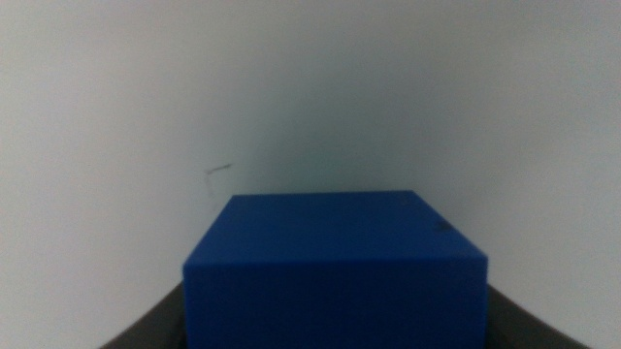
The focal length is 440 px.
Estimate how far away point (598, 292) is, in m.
0.15
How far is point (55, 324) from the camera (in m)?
0.16
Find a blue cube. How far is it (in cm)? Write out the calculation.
Location: (334, 267)
Edges: (183, 269), (487, 269)
Size in the image = 487 - 183 = 304 px
True size ≈ 5.8 cm
Depth = focal length · true size / size in the image = 440 · 5.8 / 304 = 8.4 cm
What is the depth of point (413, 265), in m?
0.08
